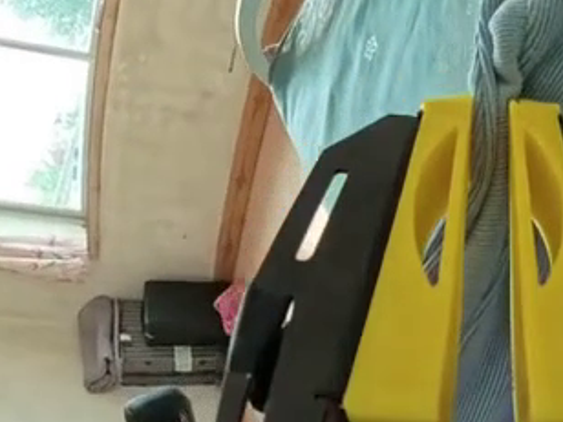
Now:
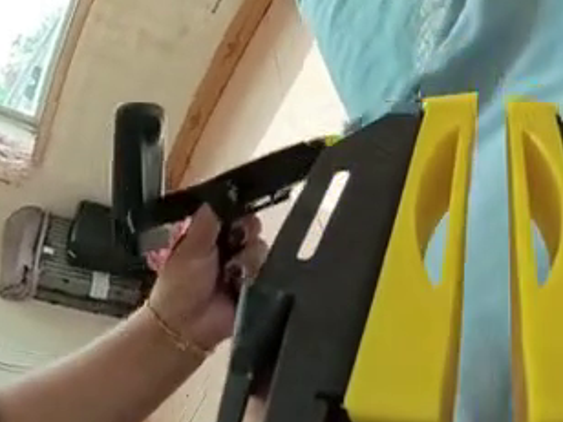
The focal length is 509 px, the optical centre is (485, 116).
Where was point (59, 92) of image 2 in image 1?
[98, 182]
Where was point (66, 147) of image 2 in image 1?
[118, 234]
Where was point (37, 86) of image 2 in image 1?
[79, 178]
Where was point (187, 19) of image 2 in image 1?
[206, 83]
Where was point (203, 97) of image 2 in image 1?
[243, 157]
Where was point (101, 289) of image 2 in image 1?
[185, 362]
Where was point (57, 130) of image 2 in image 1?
[105, 220]
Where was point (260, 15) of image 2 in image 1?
hidden
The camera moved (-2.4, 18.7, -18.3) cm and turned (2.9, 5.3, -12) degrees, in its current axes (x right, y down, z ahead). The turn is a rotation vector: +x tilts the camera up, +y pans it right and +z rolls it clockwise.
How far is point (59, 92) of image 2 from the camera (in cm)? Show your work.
Same point in image 1: (98, 182)
Lens distortion: too large to triangulate
Estimated depth ≈ 287.9 cm
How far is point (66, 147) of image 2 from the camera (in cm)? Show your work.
Same point in image 1: (118, 234)
Lens distortion: too large to triangulate
Estimated depth ≈ 308.0 cm
